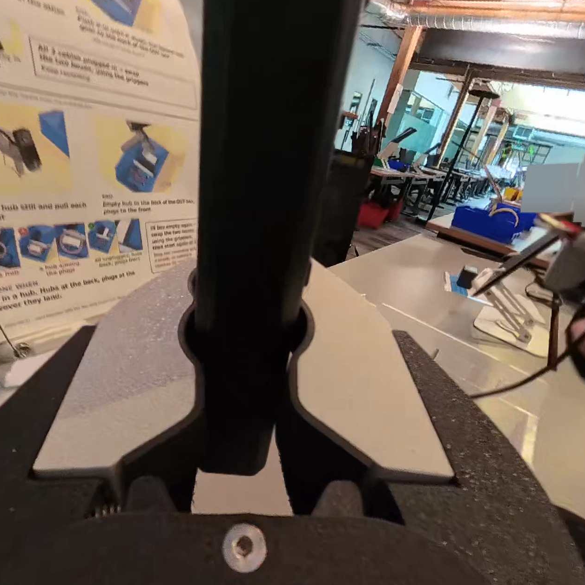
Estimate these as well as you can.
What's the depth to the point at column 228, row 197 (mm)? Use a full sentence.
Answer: The z-distance from the camera to the point at column 228, row 197 is 67 millimetres.
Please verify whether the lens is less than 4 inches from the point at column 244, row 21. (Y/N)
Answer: Y.
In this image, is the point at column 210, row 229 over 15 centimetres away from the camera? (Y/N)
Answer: N.
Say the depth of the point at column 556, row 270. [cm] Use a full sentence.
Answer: The point at column 556, row 270 is at a depth of 25.4 centimetres.
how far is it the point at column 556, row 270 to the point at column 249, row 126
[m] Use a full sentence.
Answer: distance from the point at column 556, row 270 to the point at column 249, row 126 is roughly 0.257 metres
